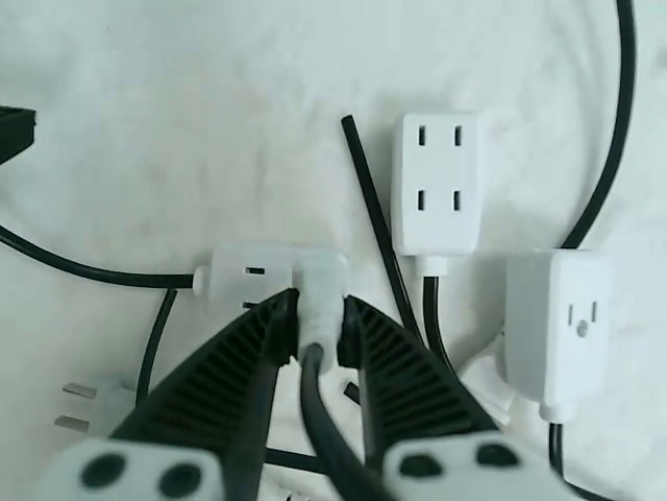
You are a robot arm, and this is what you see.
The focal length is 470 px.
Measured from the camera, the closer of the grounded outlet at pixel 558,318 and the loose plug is the grounded outlet.
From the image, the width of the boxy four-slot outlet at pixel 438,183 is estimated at 1.2 inches.
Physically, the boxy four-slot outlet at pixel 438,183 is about 1.9 inches in length.
